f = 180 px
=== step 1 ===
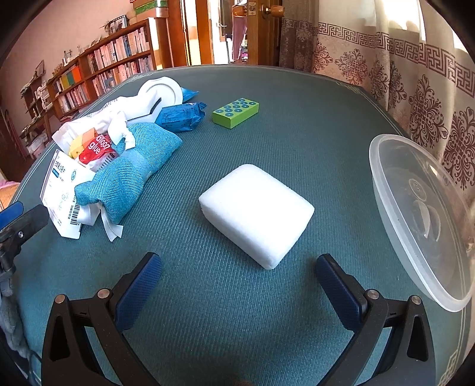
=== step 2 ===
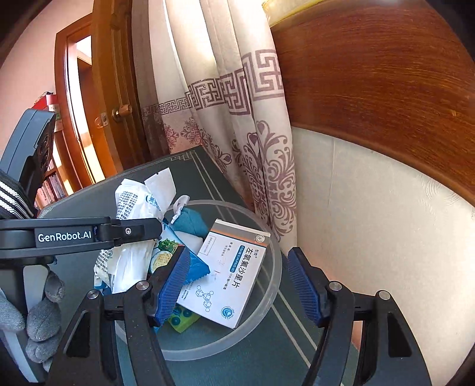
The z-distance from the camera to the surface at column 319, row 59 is 3.9 in.
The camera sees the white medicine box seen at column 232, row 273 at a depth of 6.3 in.
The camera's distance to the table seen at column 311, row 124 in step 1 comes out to 8.7 in.
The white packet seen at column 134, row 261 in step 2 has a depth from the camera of 5.5 in.
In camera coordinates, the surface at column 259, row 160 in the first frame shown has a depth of 6.8 in.
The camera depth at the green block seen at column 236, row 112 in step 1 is 7.9 in.
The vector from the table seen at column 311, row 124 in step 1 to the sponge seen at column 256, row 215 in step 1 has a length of 7.4 in.
